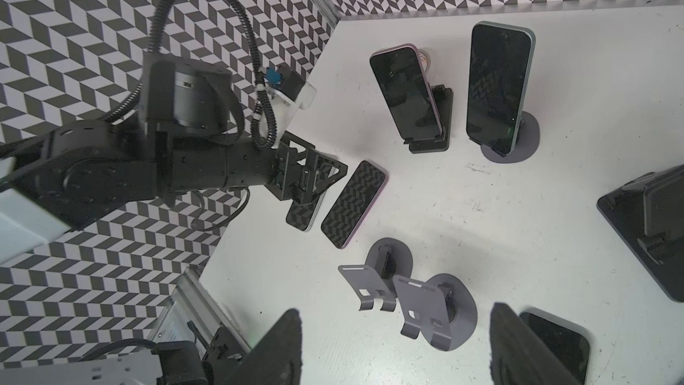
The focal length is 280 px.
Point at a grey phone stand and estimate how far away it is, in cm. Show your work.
Position in the image: (389, 258)
Opposite edges: (355, 291), (412, 261)
Apparent size = √((412 - 355)² + (291 - 261)²) = 64 px
Physical size ≈ 9.2 cm
Depth = focal length · physical size / apparent size = 280 · 9.2 / 64 = 40.2 cm
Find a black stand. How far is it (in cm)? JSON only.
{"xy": [665, 213], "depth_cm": 23.5}
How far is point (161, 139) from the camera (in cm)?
26.4
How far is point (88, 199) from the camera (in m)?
0.234
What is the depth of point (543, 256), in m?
0.340
